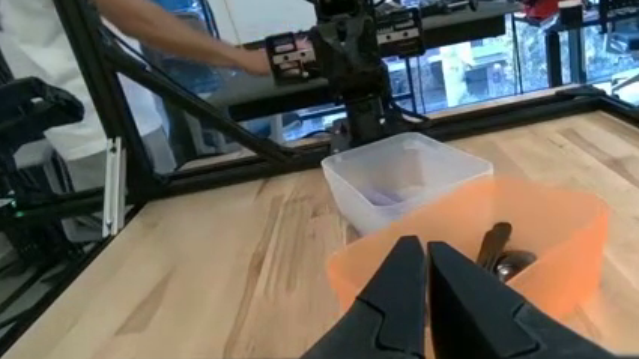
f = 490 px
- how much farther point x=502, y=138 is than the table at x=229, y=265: 15.7 cm
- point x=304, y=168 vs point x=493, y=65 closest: Point x=304, y=168
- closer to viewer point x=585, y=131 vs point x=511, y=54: Point x=585, y=131
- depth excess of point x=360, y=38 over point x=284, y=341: 14.9 cm
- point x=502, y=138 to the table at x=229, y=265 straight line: 42.6 cm
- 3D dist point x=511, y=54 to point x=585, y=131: 256.4 cm
